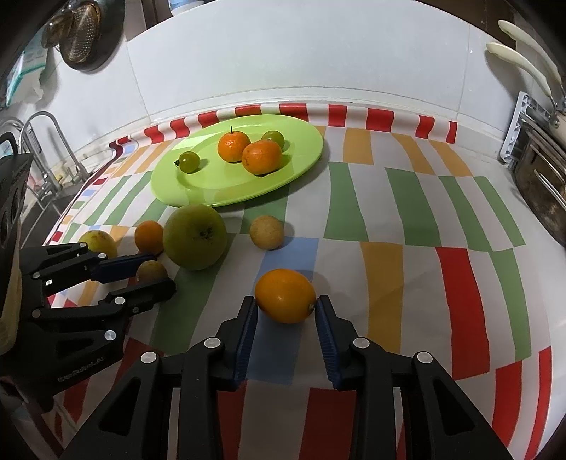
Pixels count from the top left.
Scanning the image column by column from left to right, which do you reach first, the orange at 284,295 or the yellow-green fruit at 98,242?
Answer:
the yellow-green fruit
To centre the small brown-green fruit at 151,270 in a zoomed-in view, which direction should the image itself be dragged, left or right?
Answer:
right
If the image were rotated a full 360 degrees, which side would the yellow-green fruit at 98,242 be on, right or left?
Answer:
left
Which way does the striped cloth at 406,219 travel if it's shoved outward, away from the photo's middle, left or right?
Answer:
right
